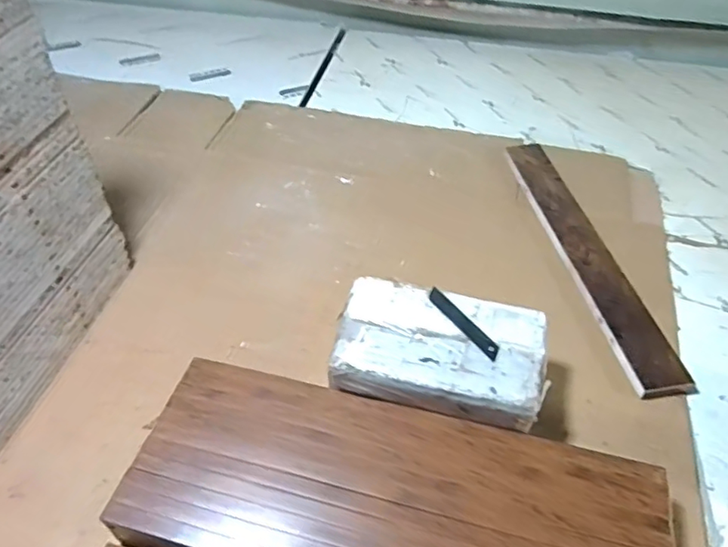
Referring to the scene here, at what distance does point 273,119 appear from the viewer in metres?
0.983

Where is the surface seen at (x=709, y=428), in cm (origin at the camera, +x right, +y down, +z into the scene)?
(36.5, 16.4, 59.8)

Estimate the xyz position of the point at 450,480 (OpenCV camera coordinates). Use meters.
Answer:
(0.076, 0.182, 0.500)

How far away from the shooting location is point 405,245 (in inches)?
30.77

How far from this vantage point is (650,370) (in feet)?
2.080

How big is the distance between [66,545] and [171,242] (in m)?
0.385

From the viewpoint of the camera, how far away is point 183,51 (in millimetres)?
1161

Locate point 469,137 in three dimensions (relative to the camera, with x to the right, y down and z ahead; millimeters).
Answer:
(174, -225, 937)

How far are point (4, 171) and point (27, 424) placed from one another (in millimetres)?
263

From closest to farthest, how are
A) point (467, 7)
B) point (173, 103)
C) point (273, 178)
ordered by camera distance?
1. point (273, 178)
2. point (173, 103)
3. point (467, 7)

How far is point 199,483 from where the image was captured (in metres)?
0.497

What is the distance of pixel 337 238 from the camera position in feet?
2.576

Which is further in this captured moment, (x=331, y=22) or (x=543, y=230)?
(x=331, y=22)

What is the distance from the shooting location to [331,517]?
484 mm

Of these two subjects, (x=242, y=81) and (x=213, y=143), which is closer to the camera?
(x=213, y=143)

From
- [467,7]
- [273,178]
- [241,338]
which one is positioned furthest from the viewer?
[467,7]

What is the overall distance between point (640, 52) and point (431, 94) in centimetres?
43.4

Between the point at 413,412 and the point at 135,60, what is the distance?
0.946 metres

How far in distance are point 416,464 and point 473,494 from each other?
0.055 meters

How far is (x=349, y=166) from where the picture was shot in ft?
2.904

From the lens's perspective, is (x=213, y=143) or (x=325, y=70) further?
(x=325, y=70)

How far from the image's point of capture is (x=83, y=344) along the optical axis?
2.177 feet

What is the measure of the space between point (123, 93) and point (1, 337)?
2.001 feet
